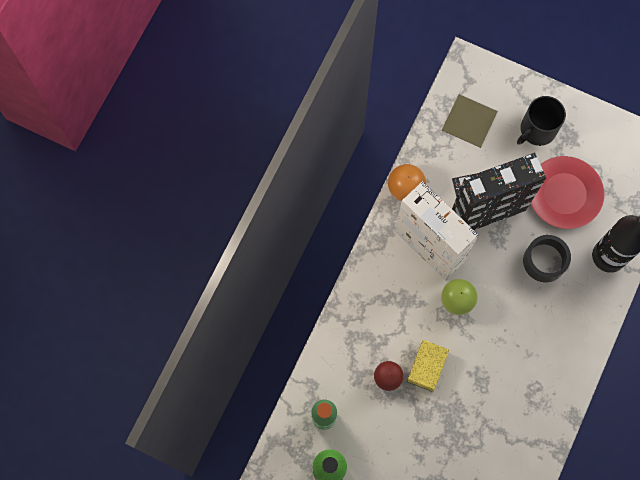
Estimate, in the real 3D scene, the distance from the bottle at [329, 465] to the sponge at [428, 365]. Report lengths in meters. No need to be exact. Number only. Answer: 0.3
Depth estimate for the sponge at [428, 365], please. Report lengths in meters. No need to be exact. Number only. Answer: 2.3
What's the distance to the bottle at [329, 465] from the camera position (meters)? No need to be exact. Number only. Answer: 2.1
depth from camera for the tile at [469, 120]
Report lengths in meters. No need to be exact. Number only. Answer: 2.5
